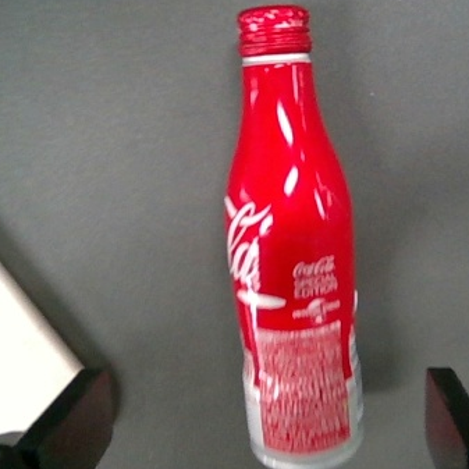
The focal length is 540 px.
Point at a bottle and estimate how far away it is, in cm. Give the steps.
Pixel: (287, 201)
Opposite edges: (228, 243), (353, 236)
Span in pixels = √((353 − 228)² + (243 − 236)²) = 125 px
True span ≈ 4.9 cm
Distance = focal length × true span / span in pixels = 540 × 4.9 / 125 = 21.2 cm
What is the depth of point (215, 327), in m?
0.264
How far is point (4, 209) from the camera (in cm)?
25.4
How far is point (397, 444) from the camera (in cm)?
27.5
